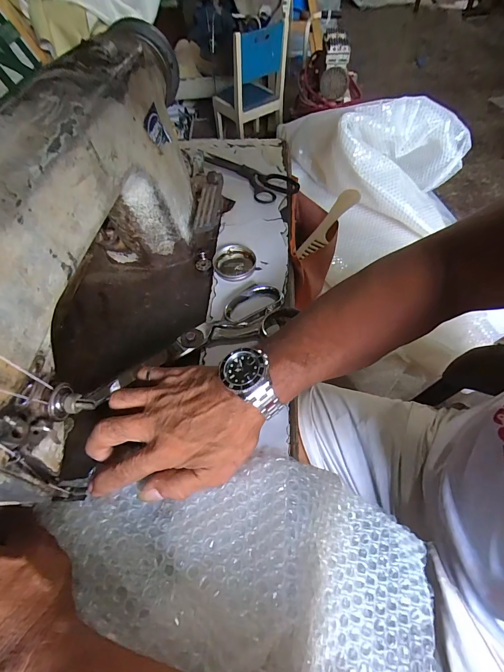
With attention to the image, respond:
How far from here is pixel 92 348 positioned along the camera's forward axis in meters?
0.385

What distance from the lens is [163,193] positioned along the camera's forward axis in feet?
1.195

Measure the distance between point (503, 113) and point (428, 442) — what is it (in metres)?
2.298

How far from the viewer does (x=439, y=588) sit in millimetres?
361

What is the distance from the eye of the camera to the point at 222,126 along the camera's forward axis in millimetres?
2151

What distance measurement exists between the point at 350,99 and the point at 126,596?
1.896 metres

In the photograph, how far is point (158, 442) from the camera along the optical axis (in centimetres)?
26.6

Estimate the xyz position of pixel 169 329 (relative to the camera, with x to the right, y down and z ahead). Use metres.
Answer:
(-0.098, -0.008, 0.397)

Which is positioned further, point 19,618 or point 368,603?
point 368,603

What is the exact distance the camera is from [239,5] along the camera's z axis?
1.665 meters

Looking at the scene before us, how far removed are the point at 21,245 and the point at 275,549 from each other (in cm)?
25.8

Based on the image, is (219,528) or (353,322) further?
(353,322)

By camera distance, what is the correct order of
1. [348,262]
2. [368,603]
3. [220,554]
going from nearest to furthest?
1. [220,554]
2. [368,603]
3. [348,262]

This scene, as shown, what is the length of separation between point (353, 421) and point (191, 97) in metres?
2.330

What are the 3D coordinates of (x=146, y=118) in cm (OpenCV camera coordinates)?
(-10.4, -21.5, 32.9)

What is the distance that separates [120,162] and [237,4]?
207.8 centimetres

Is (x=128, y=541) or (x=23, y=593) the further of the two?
(x=128, y=541)

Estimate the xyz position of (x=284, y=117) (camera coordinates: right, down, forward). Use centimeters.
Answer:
(17.3, -116.7, 178.1)

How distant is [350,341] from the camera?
0.294 metres

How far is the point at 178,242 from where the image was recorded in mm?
426

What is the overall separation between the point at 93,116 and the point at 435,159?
3.350ft

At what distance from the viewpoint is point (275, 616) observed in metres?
0.219

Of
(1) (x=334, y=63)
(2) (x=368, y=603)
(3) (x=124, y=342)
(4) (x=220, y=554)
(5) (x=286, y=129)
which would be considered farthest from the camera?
(1) (x=334, y=63)
